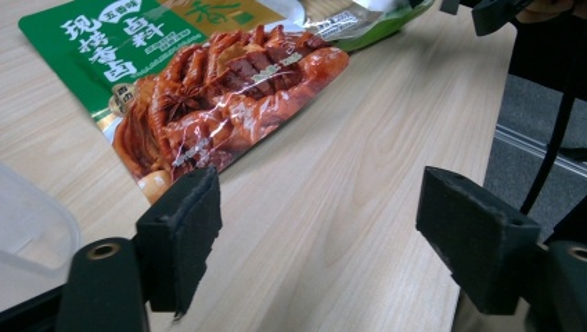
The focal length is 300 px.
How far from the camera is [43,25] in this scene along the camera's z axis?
25.2 centimetres

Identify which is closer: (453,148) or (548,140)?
(453,148)

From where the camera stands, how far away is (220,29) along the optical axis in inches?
9.37

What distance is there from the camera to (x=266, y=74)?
0.209 m

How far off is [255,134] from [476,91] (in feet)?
0.706

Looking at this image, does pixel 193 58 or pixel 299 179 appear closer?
pixel 299 179

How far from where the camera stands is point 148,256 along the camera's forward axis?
66 mm

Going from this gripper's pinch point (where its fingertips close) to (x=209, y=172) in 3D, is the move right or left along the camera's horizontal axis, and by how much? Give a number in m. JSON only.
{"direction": "left", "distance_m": 0.035}

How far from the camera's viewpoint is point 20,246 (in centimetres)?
15.1

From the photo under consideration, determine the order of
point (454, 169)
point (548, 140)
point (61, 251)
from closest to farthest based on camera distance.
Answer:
point (61, 251) < point (454, 169) < point (548, 140)

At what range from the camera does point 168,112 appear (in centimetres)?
19.8

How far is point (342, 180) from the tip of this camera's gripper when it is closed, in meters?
0.089

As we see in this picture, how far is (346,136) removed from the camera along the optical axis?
0.735ft

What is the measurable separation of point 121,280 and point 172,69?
197 millimetres

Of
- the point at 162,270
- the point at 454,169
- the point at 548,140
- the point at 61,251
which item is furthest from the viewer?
the point at 548,140

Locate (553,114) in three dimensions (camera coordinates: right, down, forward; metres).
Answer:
(1.140, -0.229, 1.310)

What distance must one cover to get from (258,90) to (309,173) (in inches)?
2.60

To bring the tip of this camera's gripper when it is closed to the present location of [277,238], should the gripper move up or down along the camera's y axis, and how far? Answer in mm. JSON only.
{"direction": "down", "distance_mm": 34}

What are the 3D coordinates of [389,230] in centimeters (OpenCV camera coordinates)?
(5.8, 3.9, 18.2)

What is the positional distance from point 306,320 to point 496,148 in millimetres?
1279

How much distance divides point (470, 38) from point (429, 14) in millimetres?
57

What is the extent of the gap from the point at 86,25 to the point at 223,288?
254mm

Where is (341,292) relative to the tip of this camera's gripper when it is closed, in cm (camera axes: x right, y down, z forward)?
(1.5, 5.9, 4.3)

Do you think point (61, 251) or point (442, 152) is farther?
point (442, 152)

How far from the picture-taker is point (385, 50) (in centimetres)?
30.0

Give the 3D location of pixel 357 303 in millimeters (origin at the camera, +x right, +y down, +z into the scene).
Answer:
(33, 71, 154)

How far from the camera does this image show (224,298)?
15.0 centimetres
